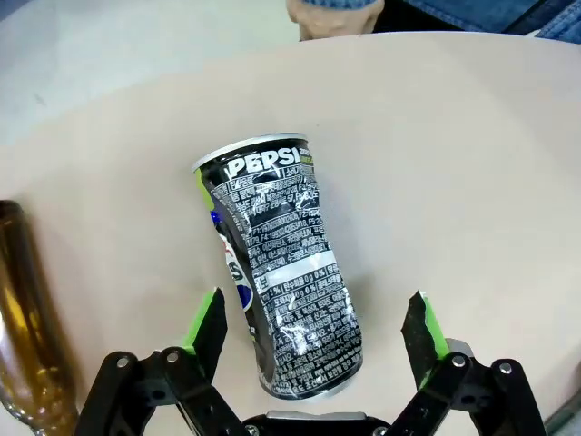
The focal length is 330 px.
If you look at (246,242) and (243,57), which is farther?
(243,57)

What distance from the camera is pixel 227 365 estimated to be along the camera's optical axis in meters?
0.17

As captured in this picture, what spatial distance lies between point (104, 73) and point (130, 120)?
896 mm

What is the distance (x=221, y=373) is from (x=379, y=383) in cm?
9.5

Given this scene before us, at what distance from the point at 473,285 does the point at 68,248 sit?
0.801 ft

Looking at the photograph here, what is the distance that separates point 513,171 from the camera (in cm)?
18.4

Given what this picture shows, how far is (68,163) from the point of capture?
0.15 meters

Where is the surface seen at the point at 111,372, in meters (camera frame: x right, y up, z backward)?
(-0.056, -0.047, -0.085)

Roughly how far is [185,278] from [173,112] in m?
0.09

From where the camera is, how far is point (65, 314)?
15.8cm

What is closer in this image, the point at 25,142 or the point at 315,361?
the point at 315,361

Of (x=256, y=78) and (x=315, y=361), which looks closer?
(x=315, y=361)

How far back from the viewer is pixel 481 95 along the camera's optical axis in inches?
7.01

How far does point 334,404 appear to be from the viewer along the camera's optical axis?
0.18 metres

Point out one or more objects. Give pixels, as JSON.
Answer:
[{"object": "brown glass bottle", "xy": [23, 328]}]

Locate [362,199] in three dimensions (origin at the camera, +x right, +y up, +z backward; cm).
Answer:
(3.9, 1.2, -17.3)

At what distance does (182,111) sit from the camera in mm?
159

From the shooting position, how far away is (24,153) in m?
0.15
